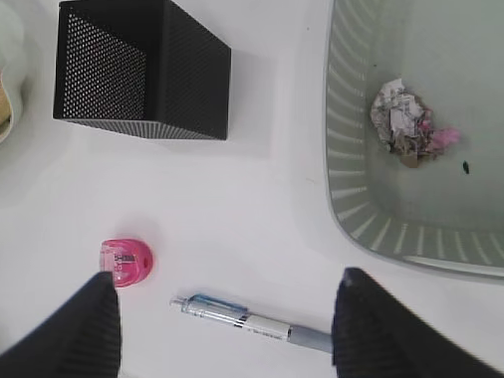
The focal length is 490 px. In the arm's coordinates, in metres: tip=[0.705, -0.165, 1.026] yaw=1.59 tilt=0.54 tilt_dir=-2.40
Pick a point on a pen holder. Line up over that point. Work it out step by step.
Pen holder: pixel (142, 71)
Where the gripper would land: (343, 208)
Gap right in the image: about -0.154 m
Gap up in the image: about 0.106 m
Image right, in the arm's axes = (cos(yaw), sin(yaw)) = (cos(1.59), sin(1.59)) = (-0.019, 1.000)
Image up, in the arm's axes = (-sin(yaw), cos(yaw)) = (-1.000, -0.019)
Move = gap right * image right + gap up * image up = -0.154 * (-0.019, 1.000) + 0.106 * (-1.000, -0.019) = (-0.103, -0.156) m
New position = tip + move = (0.705, -0.165) + (-0.103, -0.156) = (0.602, -0.321) m
Length of the move = sqrt((-0.103)^2 + (-0.156)^2) = 0.187 m
Lined up already (within 0.02 m)? 0.187 >= 0.02, so no
